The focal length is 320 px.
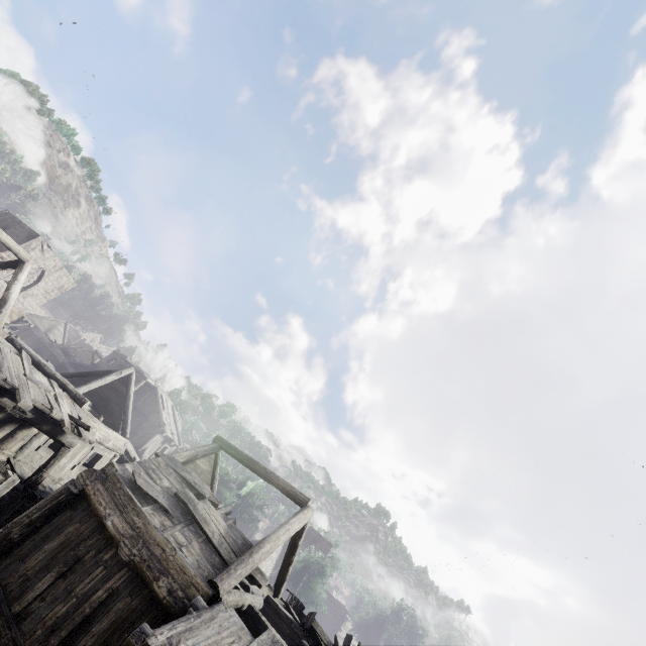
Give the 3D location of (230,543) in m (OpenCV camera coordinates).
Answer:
(-2.56, 6.12, 8.96)

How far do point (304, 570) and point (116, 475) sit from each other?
37.4 metres

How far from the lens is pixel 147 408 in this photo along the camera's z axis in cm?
3719

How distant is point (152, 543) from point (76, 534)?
79.5 inches

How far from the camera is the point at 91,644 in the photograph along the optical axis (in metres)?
6.71

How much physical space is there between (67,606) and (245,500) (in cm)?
4006

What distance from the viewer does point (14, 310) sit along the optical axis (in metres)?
28.9

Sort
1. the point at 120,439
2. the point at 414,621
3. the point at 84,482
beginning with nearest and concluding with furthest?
the point at 84,482, the point at 120,439, the point at 414,621

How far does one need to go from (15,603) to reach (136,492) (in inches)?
112

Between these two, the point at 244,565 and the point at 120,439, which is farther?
the point at 120,439

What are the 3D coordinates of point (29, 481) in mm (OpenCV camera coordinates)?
(-11951, 6479, 13164)

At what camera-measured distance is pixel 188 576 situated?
7.38 m

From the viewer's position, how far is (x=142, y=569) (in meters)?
7.43

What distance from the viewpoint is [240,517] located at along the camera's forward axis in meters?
41.7

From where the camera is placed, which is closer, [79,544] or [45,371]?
[79,544]

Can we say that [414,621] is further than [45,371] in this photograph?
Yes

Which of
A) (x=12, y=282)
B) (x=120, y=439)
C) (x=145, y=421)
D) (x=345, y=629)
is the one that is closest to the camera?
(x=12, y=282)

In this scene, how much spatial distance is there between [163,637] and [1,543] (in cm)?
581

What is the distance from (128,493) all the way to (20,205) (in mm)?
104104

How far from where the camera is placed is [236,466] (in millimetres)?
65000

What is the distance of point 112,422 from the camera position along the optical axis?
19781 mm

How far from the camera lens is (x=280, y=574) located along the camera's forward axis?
13141 mm

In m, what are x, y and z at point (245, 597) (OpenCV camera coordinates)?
(-2.16, 7.65, 9.02)
